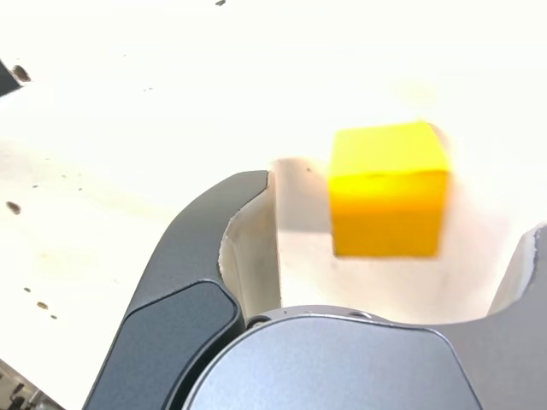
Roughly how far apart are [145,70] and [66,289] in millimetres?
212

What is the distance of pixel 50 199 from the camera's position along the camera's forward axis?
0.700 feet

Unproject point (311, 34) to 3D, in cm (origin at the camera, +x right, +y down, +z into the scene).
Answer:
(1.6, -6.6, 12.8)

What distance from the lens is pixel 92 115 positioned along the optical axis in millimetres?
170

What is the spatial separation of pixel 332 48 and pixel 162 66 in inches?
2.93

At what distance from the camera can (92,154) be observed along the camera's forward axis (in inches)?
7.26

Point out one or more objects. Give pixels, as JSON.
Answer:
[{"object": "yellow cube", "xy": [389, 189]}]

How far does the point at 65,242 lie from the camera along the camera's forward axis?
0.24m

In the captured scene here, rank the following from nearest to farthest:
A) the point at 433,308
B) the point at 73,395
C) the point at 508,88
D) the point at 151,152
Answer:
the point at 508,88, the point at 151,152, the point at 433,308, the point at 73,395

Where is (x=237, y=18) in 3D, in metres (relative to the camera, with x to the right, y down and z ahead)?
(-0.013, -0.073, 0.130)

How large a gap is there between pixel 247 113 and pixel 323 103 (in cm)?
3.5

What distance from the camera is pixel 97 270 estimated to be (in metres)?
0.25

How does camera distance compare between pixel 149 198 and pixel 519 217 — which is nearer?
pixel 519 217

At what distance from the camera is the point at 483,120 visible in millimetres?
133

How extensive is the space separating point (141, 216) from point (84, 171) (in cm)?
4.1

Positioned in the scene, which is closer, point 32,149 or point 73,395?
point 32,149

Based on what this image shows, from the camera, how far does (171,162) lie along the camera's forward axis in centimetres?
17.7

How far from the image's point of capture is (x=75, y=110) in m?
0.17
